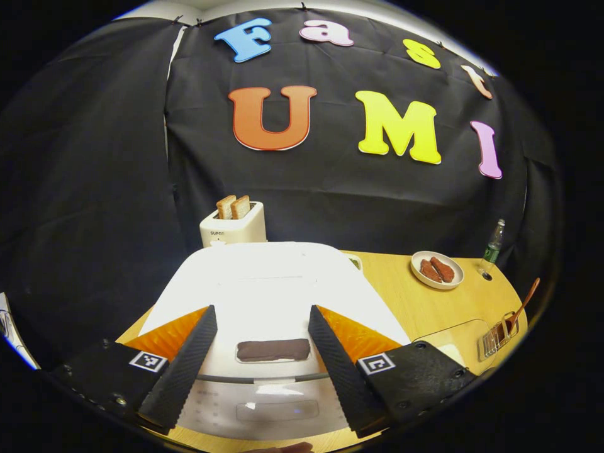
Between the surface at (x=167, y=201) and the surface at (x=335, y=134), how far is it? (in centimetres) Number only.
64.4

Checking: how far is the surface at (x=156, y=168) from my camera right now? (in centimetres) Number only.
53.7

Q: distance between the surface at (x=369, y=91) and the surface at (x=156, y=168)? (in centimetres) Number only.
79.7

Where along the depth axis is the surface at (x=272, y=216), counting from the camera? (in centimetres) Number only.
67.8

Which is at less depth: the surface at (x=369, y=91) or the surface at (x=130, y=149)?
surface at (x=130, y=149)

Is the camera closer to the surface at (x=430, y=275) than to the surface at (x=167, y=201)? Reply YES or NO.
YES.

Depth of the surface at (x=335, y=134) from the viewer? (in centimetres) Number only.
57.5

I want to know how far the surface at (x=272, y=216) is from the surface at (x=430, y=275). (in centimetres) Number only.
54.4

